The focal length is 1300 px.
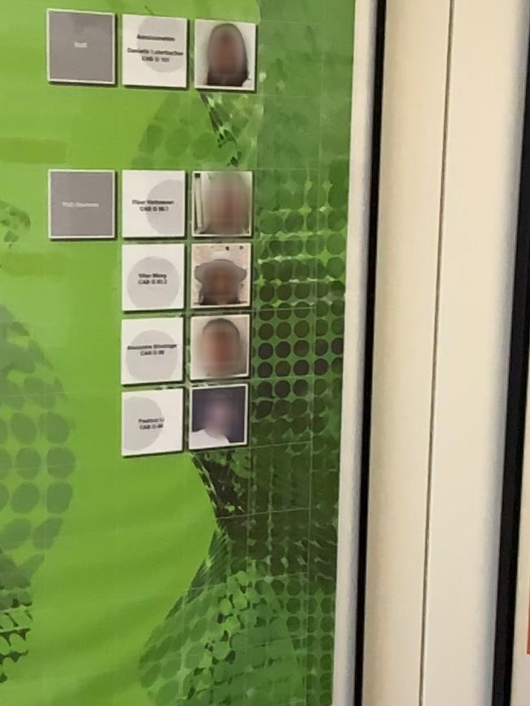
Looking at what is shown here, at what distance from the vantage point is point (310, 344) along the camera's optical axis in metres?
1.57

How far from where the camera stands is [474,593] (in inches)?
69.8

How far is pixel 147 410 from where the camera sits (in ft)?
4.91

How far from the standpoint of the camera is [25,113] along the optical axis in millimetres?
1386

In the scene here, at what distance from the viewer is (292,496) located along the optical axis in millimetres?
1598

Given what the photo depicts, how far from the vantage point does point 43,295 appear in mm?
1428

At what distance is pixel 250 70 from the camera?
4.87ft

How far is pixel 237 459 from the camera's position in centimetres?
156

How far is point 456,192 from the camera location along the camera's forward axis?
1.65 m

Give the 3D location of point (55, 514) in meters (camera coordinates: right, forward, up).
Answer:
(-0.24, 1.48, -0.18)
